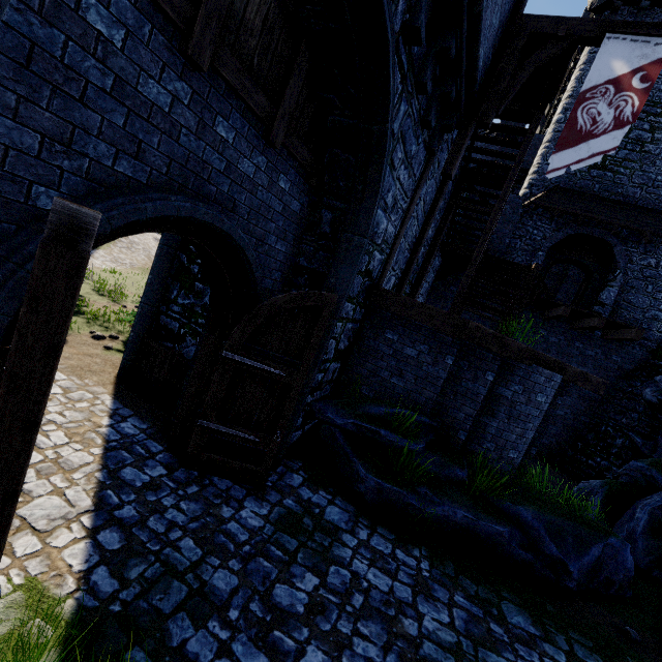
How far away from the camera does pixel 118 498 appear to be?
4402mm

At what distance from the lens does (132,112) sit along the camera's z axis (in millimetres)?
2846

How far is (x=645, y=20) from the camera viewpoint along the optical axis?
14.4 m

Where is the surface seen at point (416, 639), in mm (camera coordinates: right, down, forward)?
(975, 3527, 3781)

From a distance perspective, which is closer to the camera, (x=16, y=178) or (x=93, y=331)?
(x=16, y=178)

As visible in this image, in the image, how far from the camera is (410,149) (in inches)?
251

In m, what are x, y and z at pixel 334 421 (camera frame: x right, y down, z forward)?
(0.07, 1.79, 6.54)

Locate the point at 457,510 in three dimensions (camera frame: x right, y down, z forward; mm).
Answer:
(2183, 3092, 5703)

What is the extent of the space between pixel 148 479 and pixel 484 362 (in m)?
6.85

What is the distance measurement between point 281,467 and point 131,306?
10.3 metres

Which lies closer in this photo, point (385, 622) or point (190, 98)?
point (190, 98)

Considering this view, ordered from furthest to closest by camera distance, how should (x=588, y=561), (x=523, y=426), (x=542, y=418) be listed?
(x=542, y=418) → (x=523, y=426) → (x=588, y=561)

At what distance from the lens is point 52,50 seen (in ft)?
7.43

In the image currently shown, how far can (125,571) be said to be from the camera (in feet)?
11.7

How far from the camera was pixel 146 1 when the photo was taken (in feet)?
8.59

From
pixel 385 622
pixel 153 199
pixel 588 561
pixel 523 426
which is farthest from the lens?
pixel 523 426

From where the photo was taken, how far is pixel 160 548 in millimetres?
3953

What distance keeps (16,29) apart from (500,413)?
9009 mm

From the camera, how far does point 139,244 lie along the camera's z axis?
24.8 m

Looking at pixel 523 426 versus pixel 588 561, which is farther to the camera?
pixel 523 426

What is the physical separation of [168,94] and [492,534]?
7528 millimetres

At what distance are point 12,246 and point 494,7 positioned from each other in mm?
8103

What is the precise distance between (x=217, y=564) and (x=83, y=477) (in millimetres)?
2214
